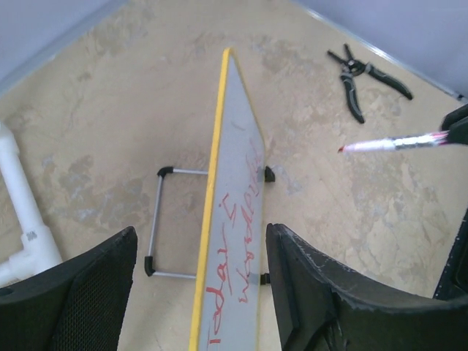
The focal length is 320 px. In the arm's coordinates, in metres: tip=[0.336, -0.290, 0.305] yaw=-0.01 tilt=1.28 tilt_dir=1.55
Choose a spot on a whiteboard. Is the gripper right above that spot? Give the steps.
Whiteboard: at (224, 323)
Going straight down, the gripper lands at: (204, 258)
Gap right in the image ≈ 0.018 m
Gap up in the image ≈ -0.040 m
Image right, in the arm's axes = (cos(yaw), sin(yaw)) = (cos(-0.01), sin(-0.01)) = (1.000, -0.010)
Image up, in the arm's axes = (-sin(yaw), cos(yaw)) = (0.010, 1.000)
Move = gap right * image right + gap up * image up = 0.018 * (1.000, -0.010) + (-0.040) * (0.010, 1.000) = (0.018, -0.040) m
Goal = tip + move = (0.336, -0.290) + (0.018, -0.040) = (0.354, -0.330) m
Length of the move = sqrt(0.018^2 + (-0.040)^2) = 0.044 m
Lined up (within 0.02 m)? 0.044 >= 0.02, so no
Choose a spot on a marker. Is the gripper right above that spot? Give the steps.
Marker: at (432, 139)
Going straight down, the gripper lands at: (204, 258)
Gap right in the image ≈ 0.158 m
Gap up in the image ≈ 0.079 m
Image right, in the arm's axes = (cos(yaw), sin(yaw)) = (cos(-0.01), sin(-0.01)) = (1.000, -0.010)
Image up, in the arm's axes = (-sin(yaw), cos(yaw)) = (0.010, 1.000)
Move = gap right * image right + gap up * image up = 0.158 * (1.000, -0.010) + 0.079 * (0.010, 1.000) = (0.159, 0.077) m
Goal = tip + move = (0.336, -0.290) + (0.159, 0.077) = (0.495, -0.213) m
Length of the move = sqrt(0.159^2 + 0.077^2) = 0.177 m
Lined up (within 0.02 m)? 0.177 >= 0.02, so no
